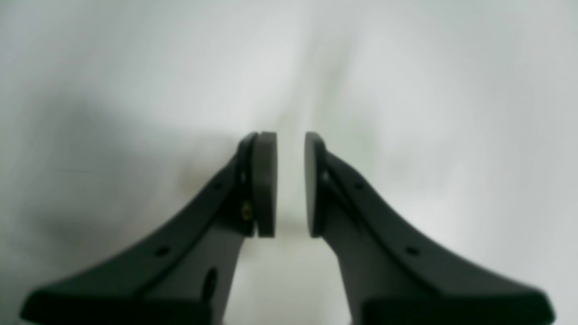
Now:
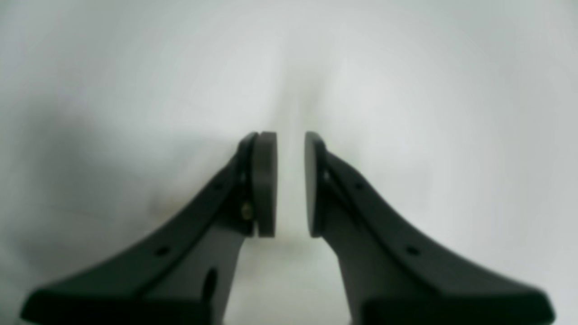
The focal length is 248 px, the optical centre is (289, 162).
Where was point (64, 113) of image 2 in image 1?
[70, 92]
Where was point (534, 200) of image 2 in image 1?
[530, 147]
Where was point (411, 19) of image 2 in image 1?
out of view
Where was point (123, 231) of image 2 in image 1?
[132, 194]
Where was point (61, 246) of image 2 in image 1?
[82, 208]
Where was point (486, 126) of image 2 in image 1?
[480, 74]
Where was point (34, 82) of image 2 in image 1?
[40, 66]
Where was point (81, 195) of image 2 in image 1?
[93, 164]
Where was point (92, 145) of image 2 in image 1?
[97, 119]
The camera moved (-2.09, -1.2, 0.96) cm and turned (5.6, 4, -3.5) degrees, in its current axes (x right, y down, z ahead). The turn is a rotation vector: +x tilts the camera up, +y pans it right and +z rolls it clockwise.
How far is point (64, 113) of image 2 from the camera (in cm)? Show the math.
In image 1: (70, 92)
Lens distortion: small
Corrected for the turn = (70, 92) rotated by (-5.6, -4, 3.5) degrees = (48, 100)
Shift in x = 48 - 64 = -16 px
Pixels from centre = 48 - 289 = -241 px
Depth = (focal length * move right - pixels from centre * move ahead) / shift = (248 * (-2.09) - (-241) * 0.96) / (-16) = (-518.32 - (-231.36)) / (-16) = -286.96 / (-16) = 17.9 cm
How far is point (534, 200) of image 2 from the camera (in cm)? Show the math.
In image 1: (530, 147)
Lens distortion: small
Corrected for the turn = (530, 147) rotated by (-5.6, -4, 3.5) degrees = (499, 185)
Shift in x = 499 - 534 = -35 px
Pixels from centre = 499 - 289 = 210 px
Depth = (focal length * move right - pixels from centre * move ahead) / shift = (248 * (-2.09) - 210 * 0.96) / (-35) = (-518.32 - 201.6) / (-35) = -719.92 / (-35) = 20.6 cm
